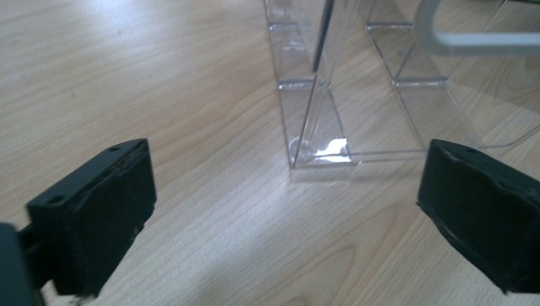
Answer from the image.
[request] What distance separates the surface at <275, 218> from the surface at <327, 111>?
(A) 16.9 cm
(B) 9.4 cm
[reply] B
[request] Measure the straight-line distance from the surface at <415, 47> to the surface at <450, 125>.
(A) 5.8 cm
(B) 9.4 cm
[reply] B
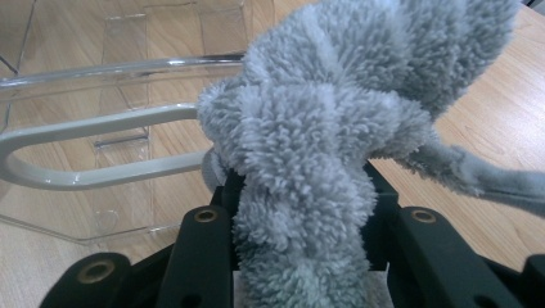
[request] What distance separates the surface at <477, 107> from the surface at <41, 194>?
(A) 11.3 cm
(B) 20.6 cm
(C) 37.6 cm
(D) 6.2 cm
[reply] C
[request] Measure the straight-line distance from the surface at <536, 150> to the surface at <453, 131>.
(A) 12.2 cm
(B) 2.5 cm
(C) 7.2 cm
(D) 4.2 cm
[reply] C
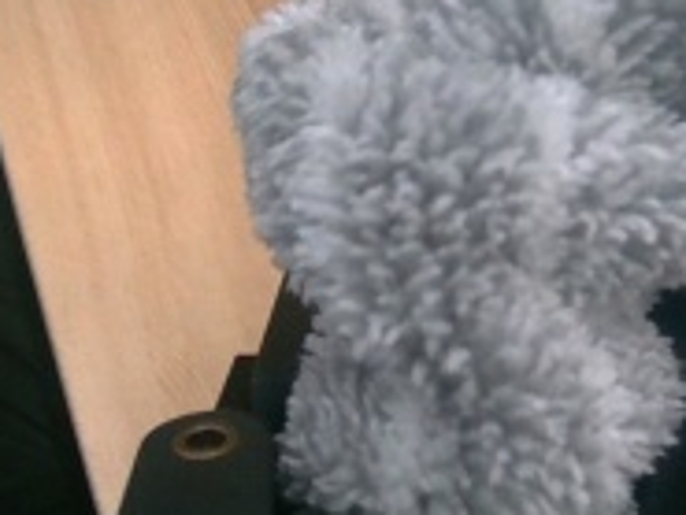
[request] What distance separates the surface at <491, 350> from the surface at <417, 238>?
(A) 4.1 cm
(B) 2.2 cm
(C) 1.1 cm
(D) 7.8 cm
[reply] C
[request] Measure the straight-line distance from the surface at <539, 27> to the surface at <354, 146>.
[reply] 2.0 cm
